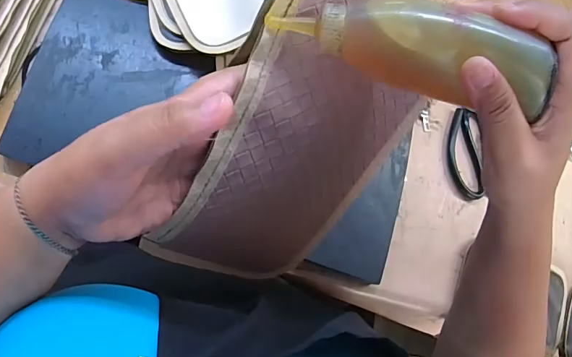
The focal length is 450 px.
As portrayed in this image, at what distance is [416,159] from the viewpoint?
1.664ft

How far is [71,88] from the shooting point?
0.39 metres

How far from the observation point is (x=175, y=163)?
0.25 metres

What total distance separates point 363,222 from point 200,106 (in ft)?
0.95

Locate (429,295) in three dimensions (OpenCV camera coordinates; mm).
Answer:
(173, 130, 486)

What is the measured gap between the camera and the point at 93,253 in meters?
0.40

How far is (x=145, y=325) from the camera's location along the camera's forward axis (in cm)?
24.8

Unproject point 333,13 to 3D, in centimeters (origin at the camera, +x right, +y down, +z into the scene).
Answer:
(2.7, -8.1, 21.4)

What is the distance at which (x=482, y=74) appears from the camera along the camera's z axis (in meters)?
0.19

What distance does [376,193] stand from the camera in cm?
45.7

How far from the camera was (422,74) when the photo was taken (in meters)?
0.22

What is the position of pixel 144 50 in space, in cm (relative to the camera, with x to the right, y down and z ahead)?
(-13.8, -13.1, 41.9)

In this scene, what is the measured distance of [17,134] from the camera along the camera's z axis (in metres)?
0.37
